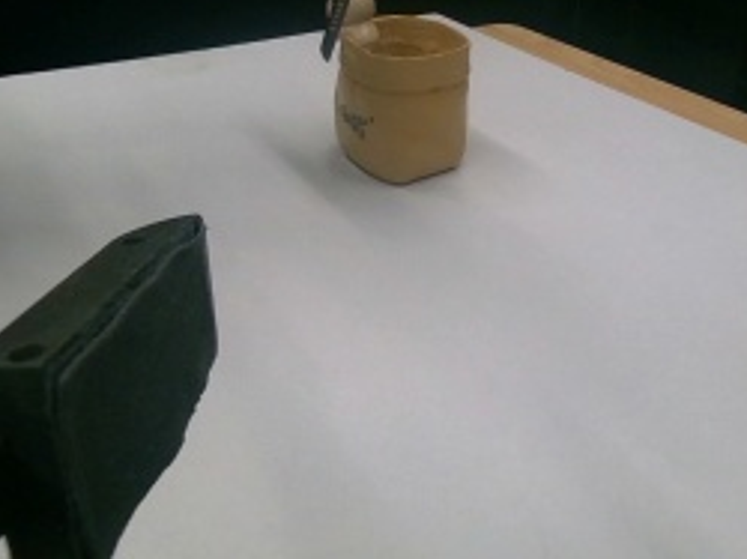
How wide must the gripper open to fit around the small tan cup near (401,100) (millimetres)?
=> 75
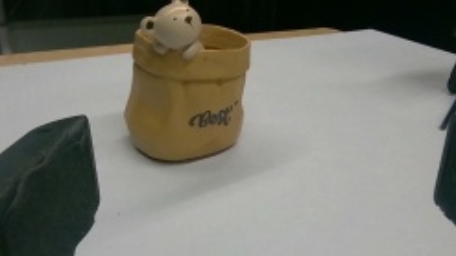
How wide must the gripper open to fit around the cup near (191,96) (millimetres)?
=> 72
